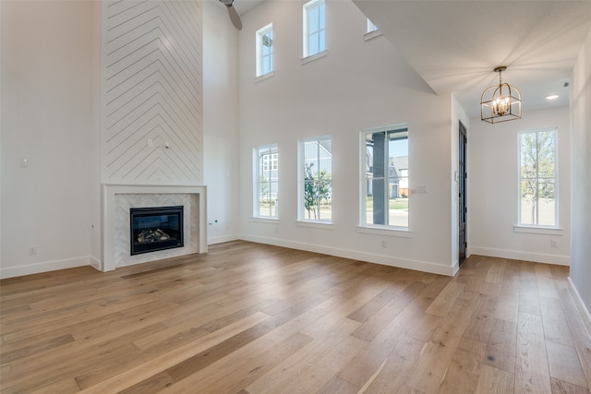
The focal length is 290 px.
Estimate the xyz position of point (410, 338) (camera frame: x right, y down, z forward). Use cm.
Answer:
(91, 112, 227)

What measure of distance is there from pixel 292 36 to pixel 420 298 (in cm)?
531

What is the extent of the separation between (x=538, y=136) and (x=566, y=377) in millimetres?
4351

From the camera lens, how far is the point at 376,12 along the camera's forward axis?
7.13 feet

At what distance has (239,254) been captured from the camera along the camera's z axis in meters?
5.25

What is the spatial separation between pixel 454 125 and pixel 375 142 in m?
1.16

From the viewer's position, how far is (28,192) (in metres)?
4.01

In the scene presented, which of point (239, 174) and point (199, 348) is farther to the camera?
point (239, 174)

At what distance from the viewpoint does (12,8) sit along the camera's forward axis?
3885 mm

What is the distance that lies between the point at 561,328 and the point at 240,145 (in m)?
6.11

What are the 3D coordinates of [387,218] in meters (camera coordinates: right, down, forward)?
(1.48, 0.34, 4.60)

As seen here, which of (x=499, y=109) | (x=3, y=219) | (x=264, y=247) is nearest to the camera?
(x=499, y=109)

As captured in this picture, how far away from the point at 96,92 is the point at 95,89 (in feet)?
0.31

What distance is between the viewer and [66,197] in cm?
437

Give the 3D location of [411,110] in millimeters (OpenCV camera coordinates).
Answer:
(1716, -1285, 4223)

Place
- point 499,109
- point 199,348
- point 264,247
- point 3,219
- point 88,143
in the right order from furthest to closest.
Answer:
1. point 264,247
2. point 88,143
3. point 3,219
4. point 499,109
5. point 199,348

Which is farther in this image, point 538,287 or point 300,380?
point 538,287

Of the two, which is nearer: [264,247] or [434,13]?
[434,13]

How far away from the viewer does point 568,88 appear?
3.75m

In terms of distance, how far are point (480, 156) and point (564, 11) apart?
3.44m

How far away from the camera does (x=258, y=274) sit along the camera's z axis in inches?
157

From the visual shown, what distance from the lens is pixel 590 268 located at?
241 centimetres

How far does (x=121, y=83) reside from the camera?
445 centimetres
